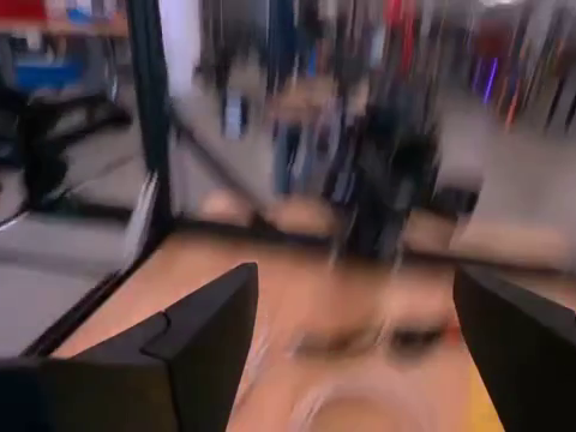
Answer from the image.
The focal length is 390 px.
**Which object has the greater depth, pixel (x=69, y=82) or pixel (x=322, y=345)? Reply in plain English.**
I'd go with pixel (x=69, y=82).

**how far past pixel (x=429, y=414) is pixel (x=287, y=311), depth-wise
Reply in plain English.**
Looks like 5.7 inches.

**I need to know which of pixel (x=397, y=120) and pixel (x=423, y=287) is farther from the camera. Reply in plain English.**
Pixel (x=423, y=287) is the farther one.

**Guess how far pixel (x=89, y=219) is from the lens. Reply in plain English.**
Looks like 29.2 inches.

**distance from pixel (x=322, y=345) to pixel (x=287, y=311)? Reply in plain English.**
Roughly 3.0 inches.

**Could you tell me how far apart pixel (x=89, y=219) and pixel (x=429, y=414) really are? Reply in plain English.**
Around 25.5 inches, point to point.

